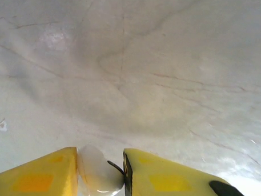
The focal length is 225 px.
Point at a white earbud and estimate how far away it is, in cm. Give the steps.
Position in the image: (99, 174)
Opposite edges: (80, 176), (119, 168)
Size in the image = √((119 − 80)² + (176 − 168)²) = 40 px
Real size ≈ 1.6 cm
Distance from the camera = focal length × real size / size in the image = 225 × 1.6 / 40 = 9.0 cm
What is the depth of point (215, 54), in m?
0.072
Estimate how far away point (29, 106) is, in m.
0.107
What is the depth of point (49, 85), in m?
0.096
